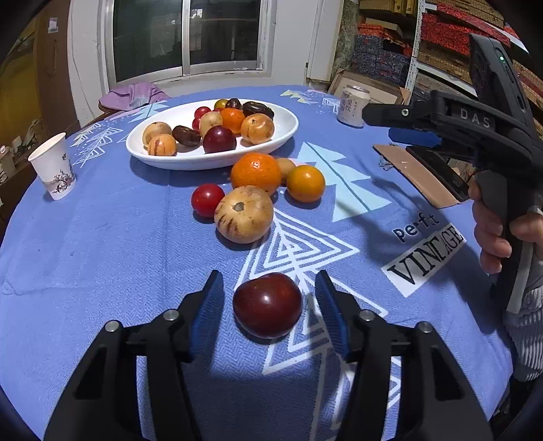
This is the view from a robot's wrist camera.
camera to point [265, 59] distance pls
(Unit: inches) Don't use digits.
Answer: forty-six inches
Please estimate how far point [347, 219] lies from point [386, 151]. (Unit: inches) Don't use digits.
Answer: eight inches
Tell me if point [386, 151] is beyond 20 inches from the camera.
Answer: nope
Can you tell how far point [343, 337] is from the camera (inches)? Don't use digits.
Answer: three inches
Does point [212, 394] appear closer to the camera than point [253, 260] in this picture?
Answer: yep
